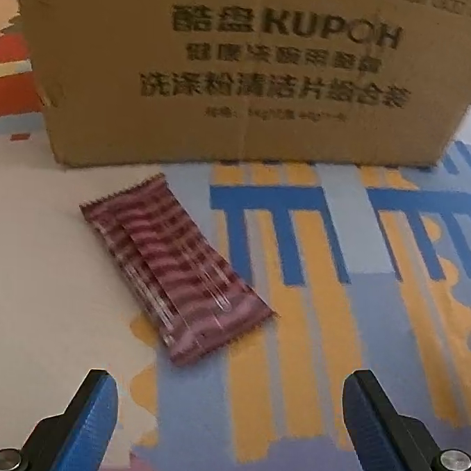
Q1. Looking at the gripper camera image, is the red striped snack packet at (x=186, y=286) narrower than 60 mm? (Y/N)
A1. Y.

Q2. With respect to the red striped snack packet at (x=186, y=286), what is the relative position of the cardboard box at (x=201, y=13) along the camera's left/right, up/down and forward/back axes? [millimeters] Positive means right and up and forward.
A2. [6, 113, -22]

